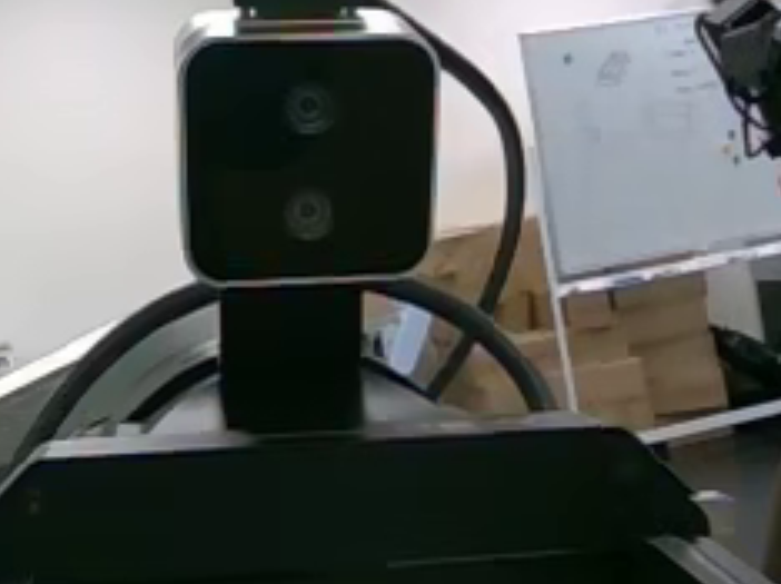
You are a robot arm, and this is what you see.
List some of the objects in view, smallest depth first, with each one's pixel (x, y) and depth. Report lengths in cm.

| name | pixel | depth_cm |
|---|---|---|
| brown cardboard box | [615, 392] | 486.5 |
| brown cardboard box | [585, 345] | 487.8 |
| brown cardboard box | [585, 312] | 489.8 |
| brown cardboard box | [685, 375] | 494.9 |
| brown cardboard box | [662, 312] | 496.2 |

